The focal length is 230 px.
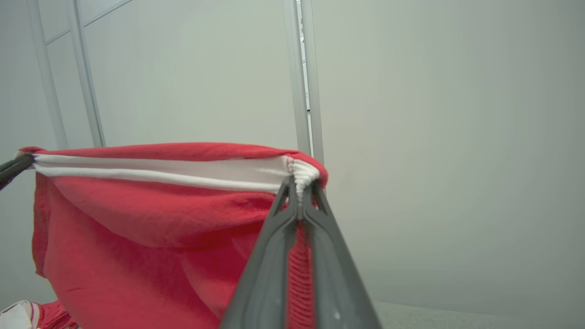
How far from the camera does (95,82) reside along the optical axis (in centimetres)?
96.5

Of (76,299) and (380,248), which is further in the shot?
(380,248)

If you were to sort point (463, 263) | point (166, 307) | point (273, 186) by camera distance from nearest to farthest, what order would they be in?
point (273, 186) → point (166, 307) → point (463, 263)

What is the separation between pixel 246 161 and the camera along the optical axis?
0.118m

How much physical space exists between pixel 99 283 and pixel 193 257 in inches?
4.01

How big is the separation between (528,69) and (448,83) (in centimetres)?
15.7

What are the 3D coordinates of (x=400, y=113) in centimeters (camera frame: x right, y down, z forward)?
(27.7, -13.0, 57.7)

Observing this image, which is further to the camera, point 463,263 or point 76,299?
point 463,263

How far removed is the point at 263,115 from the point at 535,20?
687 mm

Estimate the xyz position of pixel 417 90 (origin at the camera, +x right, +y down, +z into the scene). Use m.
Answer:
(0.310, -0.182, 0.554)

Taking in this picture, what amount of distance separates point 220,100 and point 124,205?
0.671 meters

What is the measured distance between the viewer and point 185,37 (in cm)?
77.1

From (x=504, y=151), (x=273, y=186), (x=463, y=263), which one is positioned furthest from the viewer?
(x=463, y=263)

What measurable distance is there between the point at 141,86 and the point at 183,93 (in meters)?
0.216

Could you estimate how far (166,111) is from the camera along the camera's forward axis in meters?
0.858

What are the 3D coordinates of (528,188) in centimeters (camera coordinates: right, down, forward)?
(54.4, 5.7, 50.2)

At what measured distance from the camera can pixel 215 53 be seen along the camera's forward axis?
2.438 ft

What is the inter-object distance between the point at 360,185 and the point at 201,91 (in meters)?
0.618

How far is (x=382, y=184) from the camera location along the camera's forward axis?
24.38 inches

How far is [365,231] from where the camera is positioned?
2.147 ft

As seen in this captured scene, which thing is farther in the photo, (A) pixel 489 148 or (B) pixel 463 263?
(B) pixel 463 263

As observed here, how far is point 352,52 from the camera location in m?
0.595

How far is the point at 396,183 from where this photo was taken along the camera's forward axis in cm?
60.5
